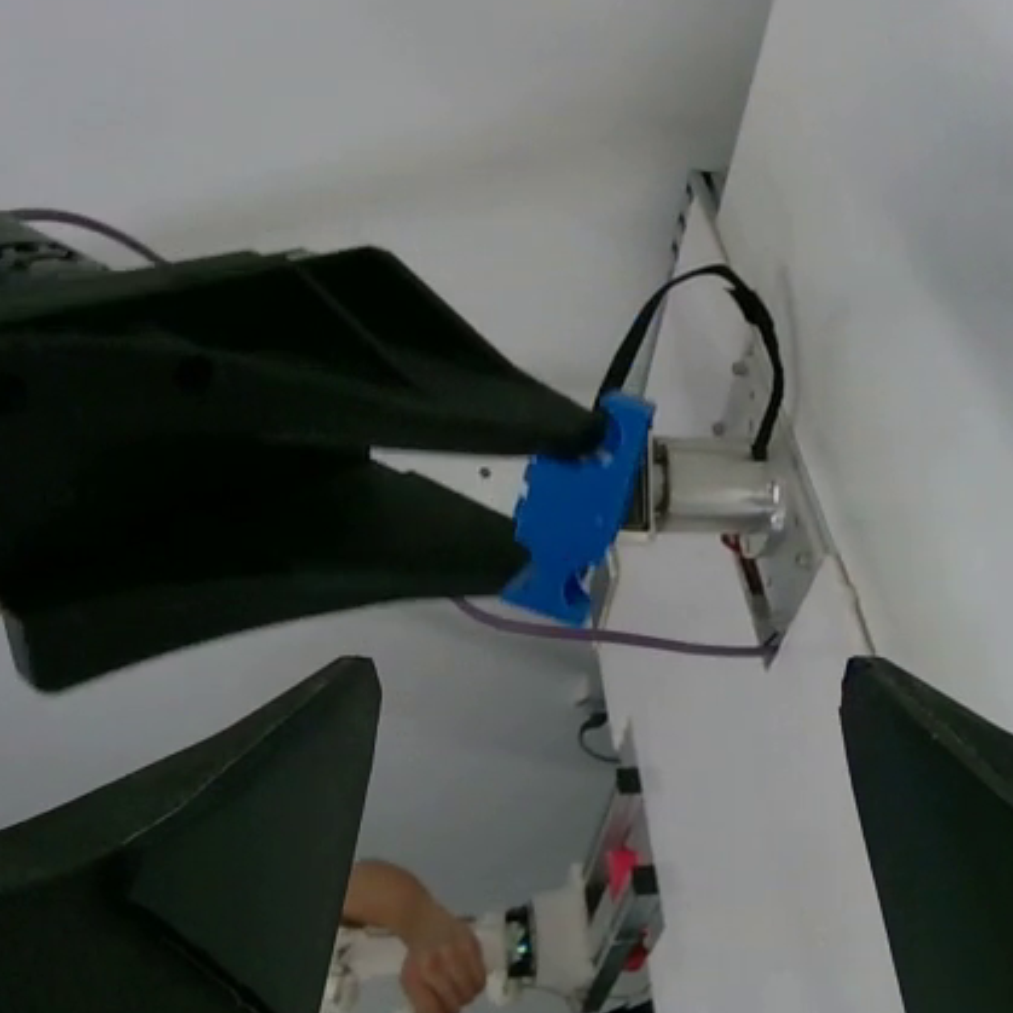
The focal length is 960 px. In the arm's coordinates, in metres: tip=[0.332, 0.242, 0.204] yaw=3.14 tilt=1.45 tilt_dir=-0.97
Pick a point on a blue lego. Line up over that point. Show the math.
Blue lego: pixel (574, 504)
Where the gripper would land: right of the image
Gap right in the image ≈ -0.057 m
Gap up in the image ≈ 0.034 m
Image right, in the arm's axes = (cos(yaw), sin(yaw)) = (cos(3.14), sin(3.14)) = (-1.000, 0.002)
Image up, in the arm's axes = (-sin(yaw), cos(yaw)) = (-0.002, -1.000)
Move = gap right × image right + gap up × image up = -0.057 × (-1.000, 0.002) + 0.034 × (-0.002, -1.000) = (0.057, -0.034) m
Goal = tip + move = (0.332, 0.242) + (0.057, -0.034) = (0.389, 0.208) m
Length of the move = √(0.057² + (-0.034)²) = 0.066 m
Lined up before the move (within 0.02 m)? 0.066 ≥ 0.02, so no
